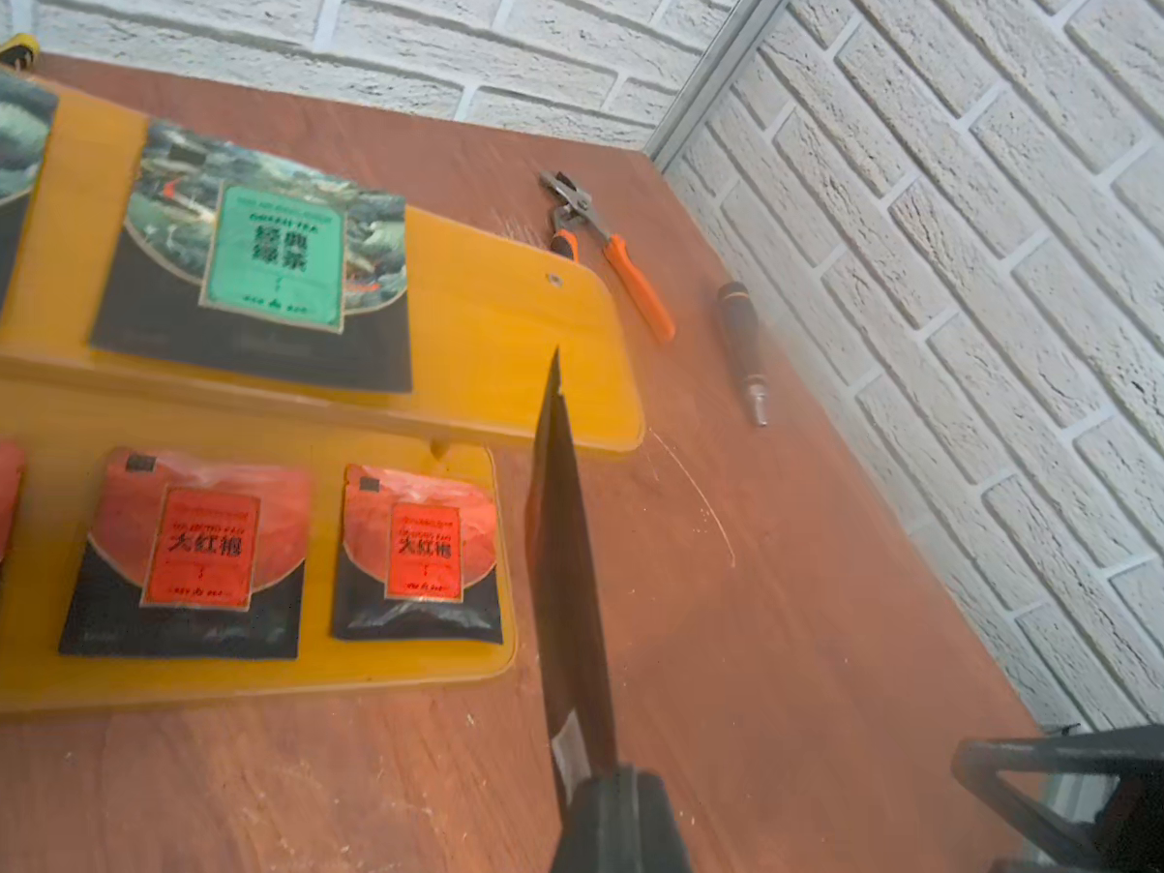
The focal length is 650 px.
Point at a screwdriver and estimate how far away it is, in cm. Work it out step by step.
Position in the image: (735, 299)
Opposite edges: (731, 282), (760, 426)
Size in the image = √((760 − 731)² + (426 − 282)²) = 147 px
Actual size ≈ 14.4 cm
Depth = focal length × actual size ÷ size in the image = 650 × 14.4 ÷ 147 = 63.7 cm
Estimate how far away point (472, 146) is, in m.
0.574
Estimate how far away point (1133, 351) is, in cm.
54.7
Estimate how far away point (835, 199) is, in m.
0.690
